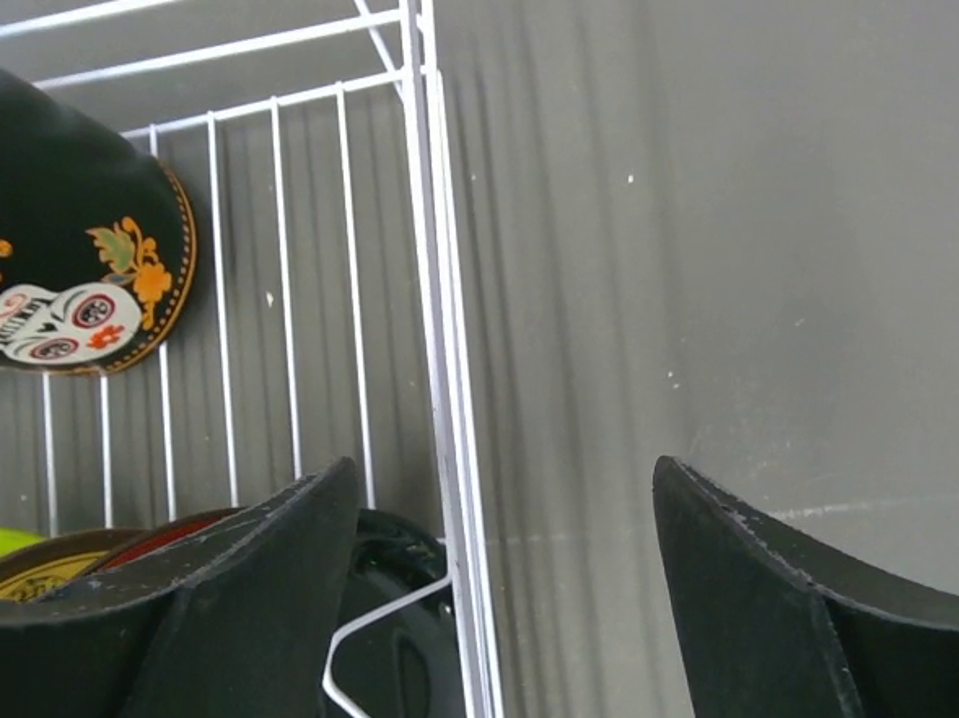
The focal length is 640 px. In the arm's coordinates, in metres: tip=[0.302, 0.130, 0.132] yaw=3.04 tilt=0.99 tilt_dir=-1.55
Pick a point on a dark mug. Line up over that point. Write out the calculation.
Dark mug: pixel (95, 215)
Where the gripper would land: (559, 462)
Gap right in the picture: about -0.150 m
Gap up in the picture: about 0.083 m
Picture right, in the arm's axes = (cos(yaw), sin(yaw)) = (cos(3.04), sin(3.04)) = (-0.995, 0.101)
Picture up, in the arm's axes = (-sin(yaw), cos(yaw)) = (-0.101, -0.995)
Move = gap right * picture right + gap up * picture up = -0.150 * (-0.995, 0.101) + 0.083 * (-0.101, -0.995) = (0.141, -0.098) m
Target = tip + move = (0.302, 0.130) + (0.141, -0.098) = (0.443, 0.032) m
Length of the move = sqrt(0.141^2 + (-0.098)^2) = 0.172 m
Already lined up (within 0.02 m)? 0.172 >= 0.02, so no
